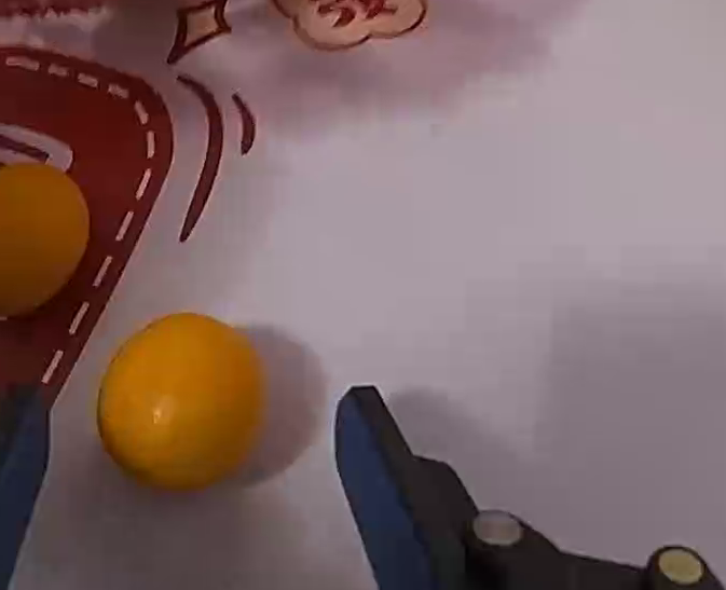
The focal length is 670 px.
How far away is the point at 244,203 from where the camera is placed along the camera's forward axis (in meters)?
0.164

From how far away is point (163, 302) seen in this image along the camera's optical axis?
15.1 cm

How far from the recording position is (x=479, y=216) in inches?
6.68

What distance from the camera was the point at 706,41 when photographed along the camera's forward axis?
0.211m

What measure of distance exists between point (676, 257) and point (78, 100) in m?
0.178

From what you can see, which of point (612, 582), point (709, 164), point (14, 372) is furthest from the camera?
point (709, 164)

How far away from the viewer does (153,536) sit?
12.9 centimetres

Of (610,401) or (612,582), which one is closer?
(612,582)

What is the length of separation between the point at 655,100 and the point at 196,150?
0.146 meters

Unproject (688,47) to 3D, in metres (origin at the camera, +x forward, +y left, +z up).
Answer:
(0.208, -0.124, 0.083)

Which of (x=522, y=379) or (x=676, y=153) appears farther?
(x=676, y=153)

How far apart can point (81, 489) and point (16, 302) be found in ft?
0.146

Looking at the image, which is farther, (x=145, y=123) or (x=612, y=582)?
(x=145, y=123)

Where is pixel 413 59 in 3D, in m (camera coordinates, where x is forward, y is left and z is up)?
(0.190, -0.017, 0.069)

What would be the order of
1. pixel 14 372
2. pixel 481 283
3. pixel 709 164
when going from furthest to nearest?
pixel 709 164
pixel 481 283
pixel 14 372

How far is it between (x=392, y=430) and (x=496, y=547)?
0.103ft

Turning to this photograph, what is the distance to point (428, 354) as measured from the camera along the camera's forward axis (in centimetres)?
15.3

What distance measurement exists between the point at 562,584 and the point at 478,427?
73 millimetres

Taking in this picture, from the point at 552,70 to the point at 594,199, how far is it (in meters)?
0.047

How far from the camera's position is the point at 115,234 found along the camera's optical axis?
6.16 inches

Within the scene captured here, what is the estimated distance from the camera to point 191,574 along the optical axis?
0.127 metres

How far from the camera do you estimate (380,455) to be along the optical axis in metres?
0.101

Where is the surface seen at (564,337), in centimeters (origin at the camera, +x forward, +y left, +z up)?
(15.9, -5.1, -1.1)
